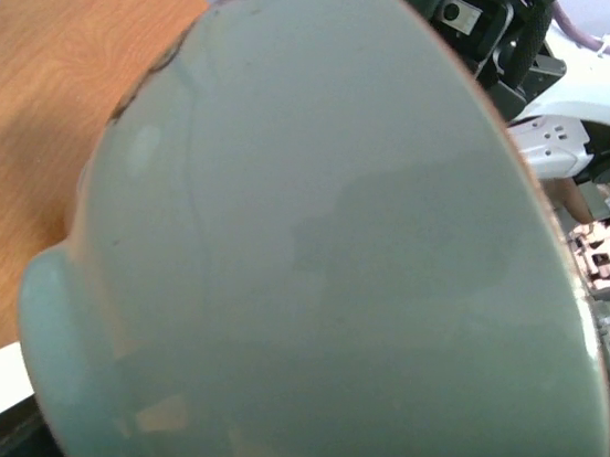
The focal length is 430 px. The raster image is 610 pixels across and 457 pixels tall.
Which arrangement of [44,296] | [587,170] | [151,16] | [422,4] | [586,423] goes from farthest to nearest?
[151,16] > [587,170] > [422,4] > [44,296] > [586,423]

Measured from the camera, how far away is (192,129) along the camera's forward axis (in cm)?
6.2

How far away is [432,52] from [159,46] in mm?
494

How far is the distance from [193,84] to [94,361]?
4.4 centimetres

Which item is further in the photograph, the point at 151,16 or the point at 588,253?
the point at 588,253

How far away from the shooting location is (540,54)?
0.285 meters

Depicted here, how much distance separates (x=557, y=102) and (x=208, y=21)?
32.7 cm

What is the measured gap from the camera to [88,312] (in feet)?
0.216

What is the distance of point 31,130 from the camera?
327 mm

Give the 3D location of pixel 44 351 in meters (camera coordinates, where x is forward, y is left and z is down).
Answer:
(0.066, 0.039, 0.019)

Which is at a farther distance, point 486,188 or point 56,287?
point 56,287

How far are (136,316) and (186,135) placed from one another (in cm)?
2.7

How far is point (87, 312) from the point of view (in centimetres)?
6.6

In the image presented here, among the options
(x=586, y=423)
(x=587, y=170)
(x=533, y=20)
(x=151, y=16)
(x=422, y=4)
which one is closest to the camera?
(x=586, y=423)

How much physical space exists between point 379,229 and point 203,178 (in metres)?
0.025

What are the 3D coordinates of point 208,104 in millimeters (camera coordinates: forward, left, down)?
(62, 14, -18)

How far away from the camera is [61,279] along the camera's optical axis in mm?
69

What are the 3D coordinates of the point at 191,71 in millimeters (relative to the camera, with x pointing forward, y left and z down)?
(65, 17, -24)

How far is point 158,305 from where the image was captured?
61mm

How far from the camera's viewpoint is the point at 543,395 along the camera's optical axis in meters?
0.048

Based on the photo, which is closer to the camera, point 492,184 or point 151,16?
point 492,184

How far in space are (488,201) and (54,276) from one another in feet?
0.216

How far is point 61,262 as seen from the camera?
0.071 m
